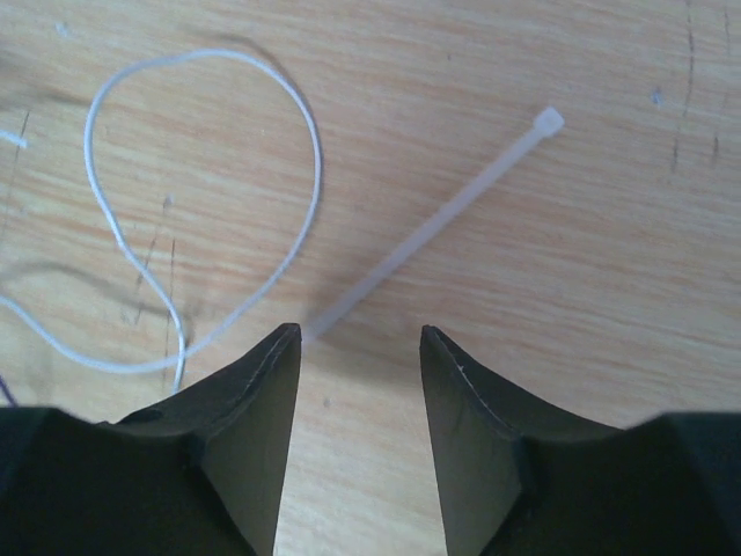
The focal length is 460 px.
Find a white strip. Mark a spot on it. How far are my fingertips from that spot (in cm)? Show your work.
Where the fingertips would meet: at (355, 336), depth ~ 14.9 cm
White strip: at (549, 122), depth ~ 15.2 cm
Ahead = object depth - fingertip depth = 15.2 - 14.9 = 0.3 cm
Right of the fingertips ~ 6.5 cm
Down from the fingertips ~ -7.1 cm
Straight-line distance = sqrt(ahead**2 + right**2 + down**2) = sqrt(0.3**2 + 6.5**2 + (-7.1)**2) = 9.6 cm
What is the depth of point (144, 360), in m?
0.163
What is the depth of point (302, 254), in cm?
15.8
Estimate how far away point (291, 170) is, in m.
0.157
